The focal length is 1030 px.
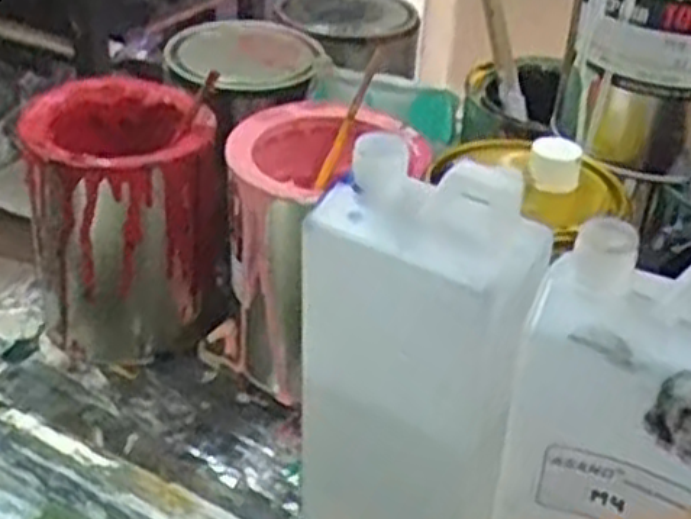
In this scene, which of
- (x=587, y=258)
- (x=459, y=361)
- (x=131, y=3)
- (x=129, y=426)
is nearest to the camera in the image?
(x=587, y=258)

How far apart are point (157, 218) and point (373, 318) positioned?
205mm

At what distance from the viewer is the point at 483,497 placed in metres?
0.449

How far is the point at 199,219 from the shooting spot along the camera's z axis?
0.616 m

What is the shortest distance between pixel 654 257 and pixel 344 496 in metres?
0.192

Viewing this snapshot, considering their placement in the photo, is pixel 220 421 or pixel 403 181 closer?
pixel 403 181

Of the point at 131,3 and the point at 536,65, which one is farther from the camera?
the point at 131,3

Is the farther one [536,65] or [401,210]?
[536,65]

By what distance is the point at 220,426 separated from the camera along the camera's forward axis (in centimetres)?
60.4

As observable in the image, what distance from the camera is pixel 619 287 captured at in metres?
0.383

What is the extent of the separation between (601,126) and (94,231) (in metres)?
0.291

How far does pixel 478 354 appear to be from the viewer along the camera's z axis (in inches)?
16.34

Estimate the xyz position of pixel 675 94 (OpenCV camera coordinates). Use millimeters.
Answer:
(169, -84, 520)

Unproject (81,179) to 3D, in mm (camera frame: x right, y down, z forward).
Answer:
(-145, -44, 572)

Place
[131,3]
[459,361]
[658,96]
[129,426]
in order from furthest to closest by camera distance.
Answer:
[131,3], [129,426], [658,96], [459,361]

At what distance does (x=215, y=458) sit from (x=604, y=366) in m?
0.279

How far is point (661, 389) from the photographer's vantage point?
36.6 centimetres

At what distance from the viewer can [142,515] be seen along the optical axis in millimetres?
485

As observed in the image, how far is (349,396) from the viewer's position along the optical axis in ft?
1.530

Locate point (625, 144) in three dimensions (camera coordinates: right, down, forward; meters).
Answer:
(0.154, -0.064, 0.562)

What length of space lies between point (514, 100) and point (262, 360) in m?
0.234

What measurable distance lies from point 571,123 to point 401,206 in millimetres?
189

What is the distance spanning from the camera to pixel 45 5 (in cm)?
157.3
